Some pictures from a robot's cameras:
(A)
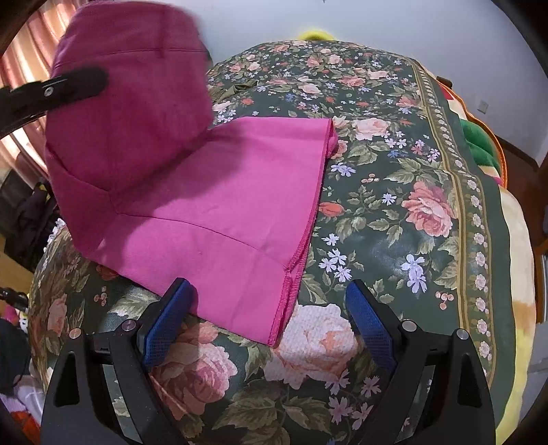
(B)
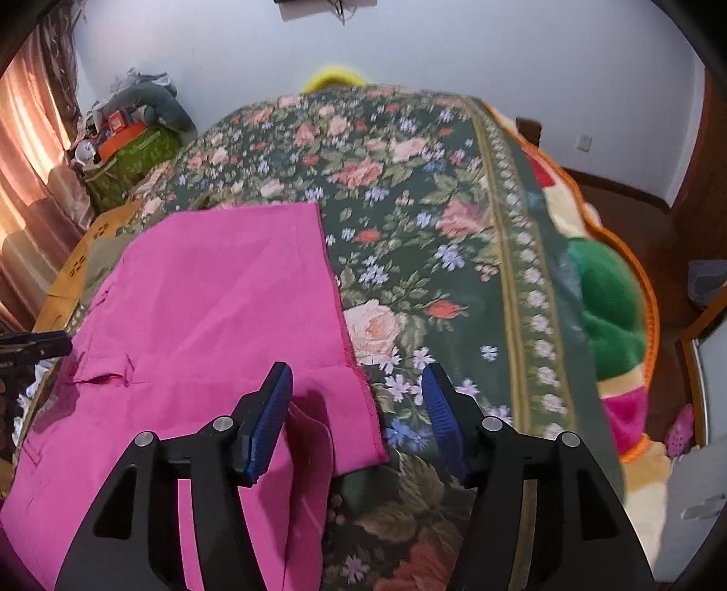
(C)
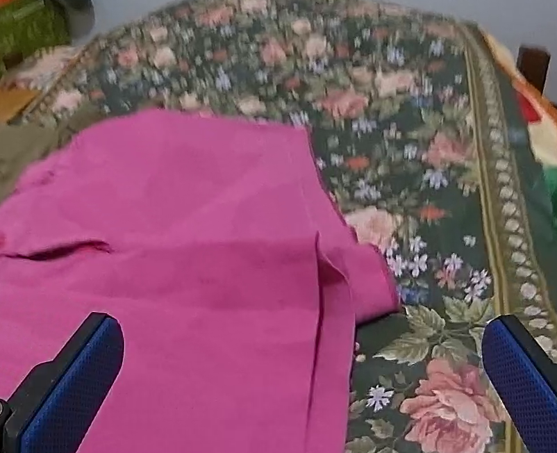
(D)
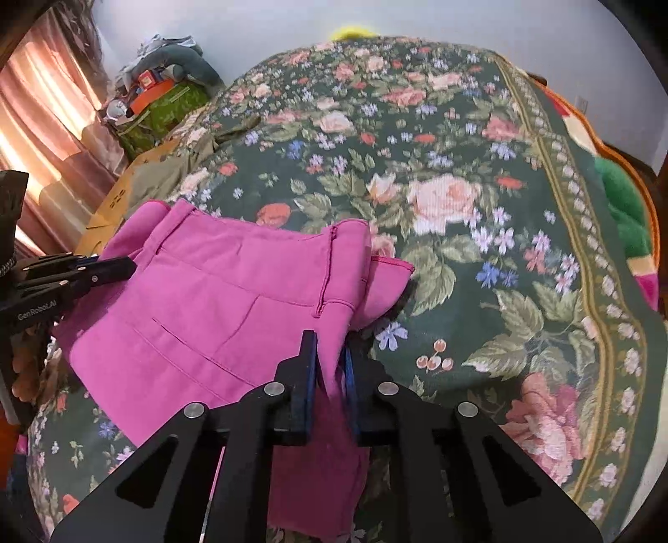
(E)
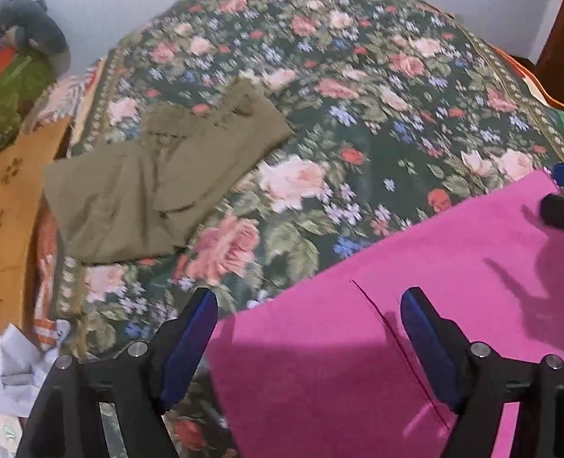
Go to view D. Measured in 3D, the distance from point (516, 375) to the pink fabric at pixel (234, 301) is 15.1 centimeters.
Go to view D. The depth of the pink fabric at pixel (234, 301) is 14.2 centimeters.
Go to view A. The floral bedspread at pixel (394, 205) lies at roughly 15.8 centimeters from the camera.
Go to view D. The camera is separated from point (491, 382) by 9.1 centimeters.
